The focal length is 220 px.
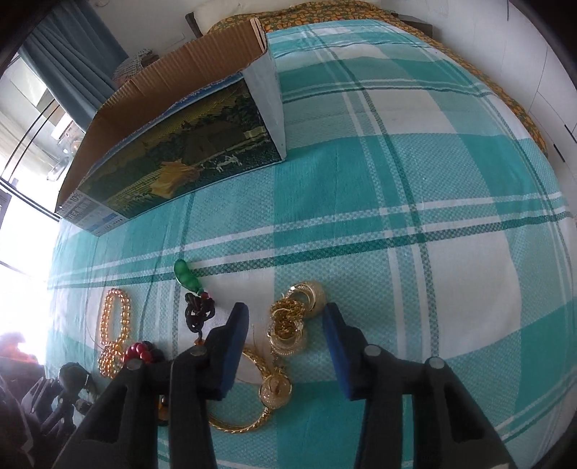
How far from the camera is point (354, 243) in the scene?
0.438 ft

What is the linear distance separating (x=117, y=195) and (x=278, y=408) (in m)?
0.222

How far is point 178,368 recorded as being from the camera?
65 mm

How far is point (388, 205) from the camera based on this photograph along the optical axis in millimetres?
135

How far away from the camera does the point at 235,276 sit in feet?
0.484

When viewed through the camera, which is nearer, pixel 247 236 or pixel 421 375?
pixel 421 375

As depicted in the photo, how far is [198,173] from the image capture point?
0.166 m

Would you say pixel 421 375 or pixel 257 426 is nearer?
pixel 421 375

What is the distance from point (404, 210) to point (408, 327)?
0.075m

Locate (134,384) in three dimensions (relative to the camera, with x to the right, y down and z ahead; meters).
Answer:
(-0.053, 0.047, 0.054)

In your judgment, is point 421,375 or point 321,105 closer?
point 421,375

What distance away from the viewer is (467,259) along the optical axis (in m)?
0.107

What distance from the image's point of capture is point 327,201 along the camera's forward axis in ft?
0.484

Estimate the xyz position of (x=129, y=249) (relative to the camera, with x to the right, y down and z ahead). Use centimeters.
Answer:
(-16.2, -0.1, 19.1)

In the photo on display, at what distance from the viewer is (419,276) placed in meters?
0.115

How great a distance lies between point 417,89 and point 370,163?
142mm

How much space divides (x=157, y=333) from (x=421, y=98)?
0.336 metres

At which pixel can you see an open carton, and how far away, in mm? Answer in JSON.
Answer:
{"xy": [180, 151], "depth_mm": 140}
